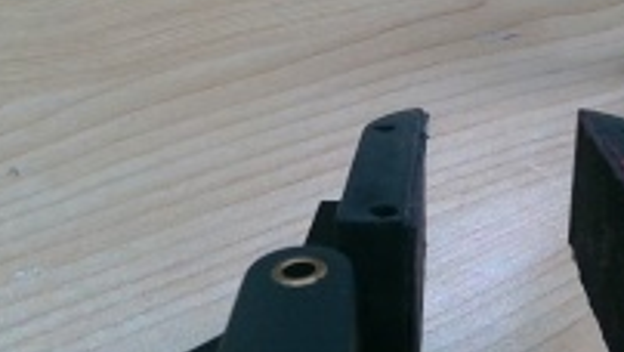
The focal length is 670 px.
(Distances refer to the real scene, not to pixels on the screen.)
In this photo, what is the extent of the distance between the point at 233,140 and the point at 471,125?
6.8cm

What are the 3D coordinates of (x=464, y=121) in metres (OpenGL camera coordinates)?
(0.046, 0.016, -0.195)

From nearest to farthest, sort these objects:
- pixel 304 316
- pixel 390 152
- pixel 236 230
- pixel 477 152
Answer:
pixel 304 316
pixel 390 152
pixel 236 230
pixel 477 152

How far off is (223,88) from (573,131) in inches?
4.12

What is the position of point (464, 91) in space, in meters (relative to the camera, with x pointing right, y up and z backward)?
(0.048, 0.027, -0.205)

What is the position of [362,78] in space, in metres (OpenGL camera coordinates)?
(0.016, 0.030, -0.206)

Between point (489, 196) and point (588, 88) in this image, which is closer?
point (489, 196)

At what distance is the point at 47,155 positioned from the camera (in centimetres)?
18.0

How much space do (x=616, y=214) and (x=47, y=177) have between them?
0.451 ft

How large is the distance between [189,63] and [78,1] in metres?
0.047

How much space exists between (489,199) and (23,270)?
0.110 meters

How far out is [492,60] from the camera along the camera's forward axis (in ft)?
0.708

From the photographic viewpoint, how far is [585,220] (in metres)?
0.096

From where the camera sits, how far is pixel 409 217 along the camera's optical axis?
7.5 cm

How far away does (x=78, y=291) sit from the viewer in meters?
0.154

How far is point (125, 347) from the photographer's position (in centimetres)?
14.5

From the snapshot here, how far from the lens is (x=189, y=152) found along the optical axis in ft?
0.598

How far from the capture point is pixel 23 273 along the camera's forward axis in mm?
157

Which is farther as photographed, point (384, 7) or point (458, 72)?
point (384, 7)

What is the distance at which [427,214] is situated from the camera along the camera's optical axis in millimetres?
171

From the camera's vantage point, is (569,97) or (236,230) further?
(569,97)

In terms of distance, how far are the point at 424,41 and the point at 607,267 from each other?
0.147 m

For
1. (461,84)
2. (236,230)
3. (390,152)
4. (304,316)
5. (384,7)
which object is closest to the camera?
(304,316)
